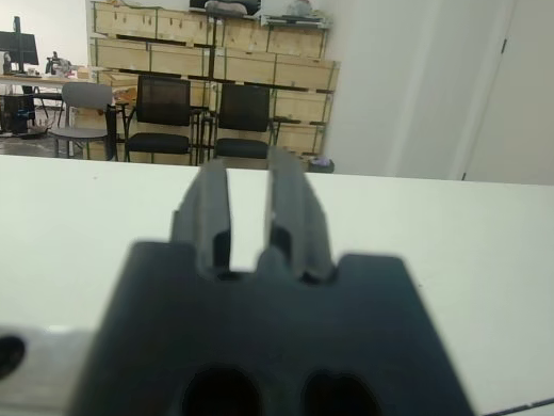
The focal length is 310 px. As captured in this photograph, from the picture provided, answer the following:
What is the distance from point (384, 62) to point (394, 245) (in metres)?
2.381

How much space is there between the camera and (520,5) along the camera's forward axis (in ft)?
6.828

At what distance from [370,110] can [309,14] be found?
94.8cm

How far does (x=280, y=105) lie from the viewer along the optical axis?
273.8 centimetres

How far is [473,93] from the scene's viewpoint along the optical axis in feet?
7.781

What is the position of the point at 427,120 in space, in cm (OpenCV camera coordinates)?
(113.1, -66.7, 245.7)

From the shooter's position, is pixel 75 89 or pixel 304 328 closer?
pixel 304 328

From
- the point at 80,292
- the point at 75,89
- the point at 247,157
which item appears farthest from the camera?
the point at 247,157

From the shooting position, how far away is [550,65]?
6.210 feet

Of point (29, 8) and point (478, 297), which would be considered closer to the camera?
point (478, 297)

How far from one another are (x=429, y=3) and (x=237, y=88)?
149.9 centimetres

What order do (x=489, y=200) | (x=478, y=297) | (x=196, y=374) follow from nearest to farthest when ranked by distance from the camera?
1. (x=196, y=374)
2. (x=478, y=297)
3. (x=489, y=200)

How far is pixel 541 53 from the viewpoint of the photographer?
194.4 centimetres

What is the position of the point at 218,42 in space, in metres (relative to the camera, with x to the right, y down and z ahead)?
(-0.495, -1.422, 2.588)

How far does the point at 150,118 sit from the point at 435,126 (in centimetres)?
220.9

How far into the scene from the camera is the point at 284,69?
8.638 feet

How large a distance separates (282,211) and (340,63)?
273.1 centimetres

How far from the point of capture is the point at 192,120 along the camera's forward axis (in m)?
2.631

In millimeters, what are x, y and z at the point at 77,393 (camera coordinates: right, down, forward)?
(-27, 25, 41)

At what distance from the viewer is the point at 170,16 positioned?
248.3 centimetres

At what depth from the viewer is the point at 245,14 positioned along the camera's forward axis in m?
2.485

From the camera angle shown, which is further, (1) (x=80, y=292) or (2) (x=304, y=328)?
(1) (x=80, y=292)

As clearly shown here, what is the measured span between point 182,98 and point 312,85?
1.100 m
